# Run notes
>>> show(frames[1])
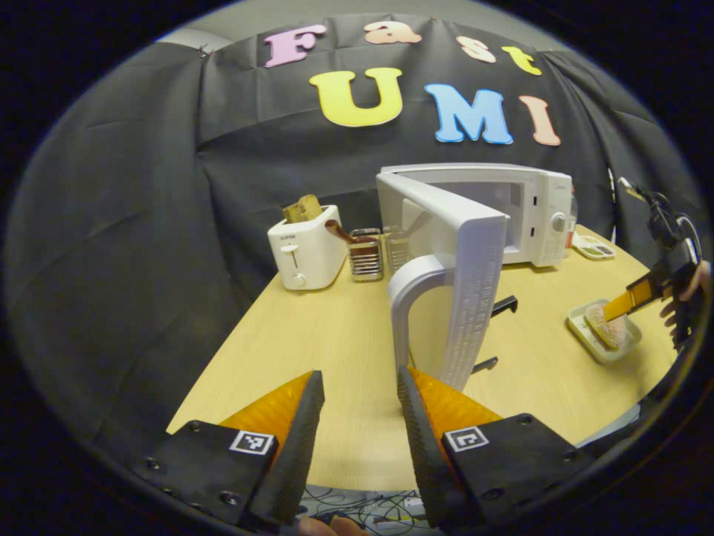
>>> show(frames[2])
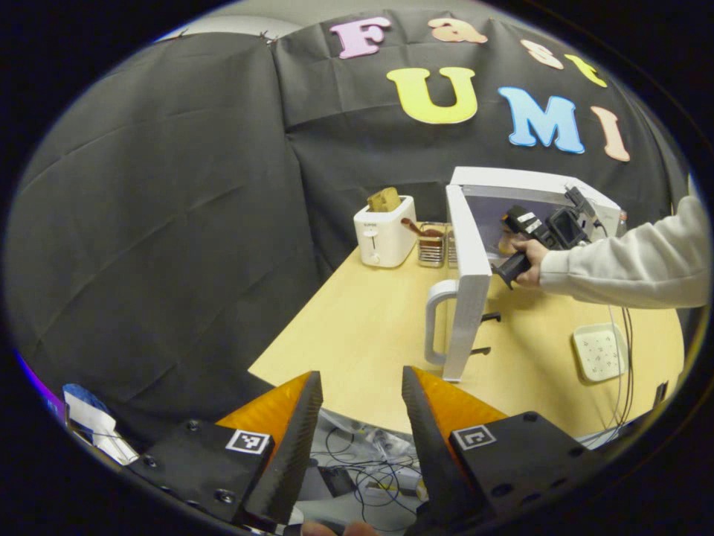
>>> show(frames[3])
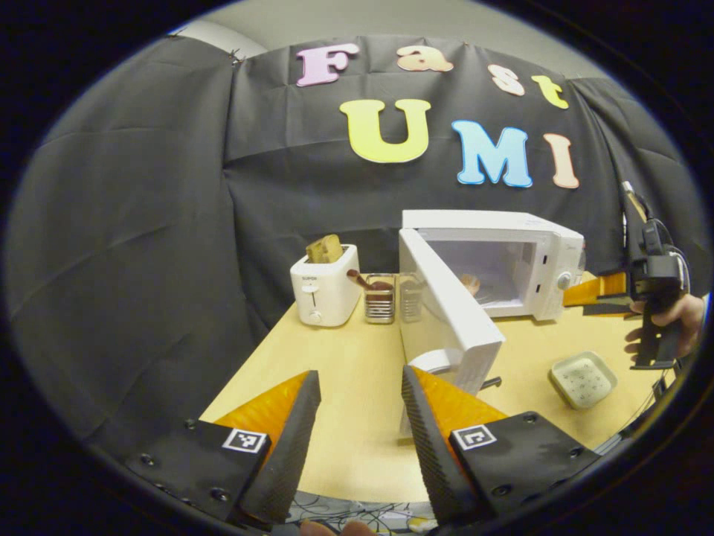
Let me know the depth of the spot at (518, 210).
833 millimetres
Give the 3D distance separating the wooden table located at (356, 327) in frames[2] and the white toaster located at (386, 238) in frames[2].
288 millimetres
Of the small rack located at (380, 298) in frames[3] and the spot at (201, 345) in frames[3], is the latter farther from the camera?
yes
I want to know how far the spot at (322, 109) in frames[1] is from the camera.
683 millimetres
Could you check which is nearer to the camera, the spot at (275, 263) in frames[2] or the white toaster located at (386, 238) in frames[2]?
the white toaster located at (386, 238) in frames[2]
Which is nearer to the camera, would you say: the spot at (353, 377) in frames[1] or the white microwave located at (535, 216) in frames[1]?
the spot at (353, 377) in frames[1]
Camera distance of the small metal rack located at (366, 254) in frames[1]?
540 millimetres
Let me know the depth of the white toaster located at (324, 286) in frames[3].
544 millimetres
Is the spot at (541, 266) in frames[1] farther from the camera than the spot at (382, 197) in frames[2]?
no
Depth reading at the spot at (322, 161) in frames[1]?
780 millimetres
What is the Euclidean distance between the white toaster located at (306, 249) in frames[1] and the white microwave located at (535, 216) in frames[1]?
525 millimetres
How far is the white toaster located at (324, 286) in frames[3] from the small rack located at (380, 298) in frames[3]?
139 millimetres
